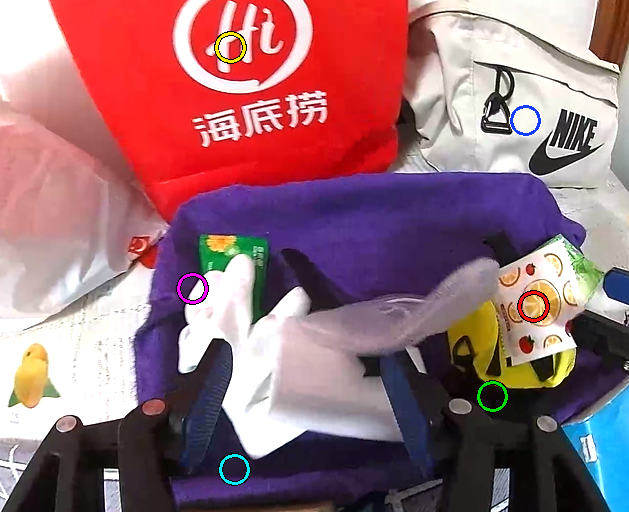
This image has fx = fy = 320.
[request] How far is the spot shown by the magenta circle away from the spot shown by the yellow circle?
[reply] 16.2cm
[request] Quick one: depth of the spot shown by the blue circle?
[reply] 22.2cm
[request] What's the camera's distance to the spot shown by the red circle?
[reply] 15.9cm
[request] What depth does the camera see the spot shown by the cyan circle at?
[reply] 13.8cm
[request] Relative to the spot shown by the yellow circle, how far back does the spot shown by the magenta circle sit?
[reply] 4.6cm
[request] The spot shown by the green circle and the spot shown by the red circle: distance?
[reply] 6.1cm
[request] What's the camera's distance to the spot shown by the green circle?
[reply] 15.8cm
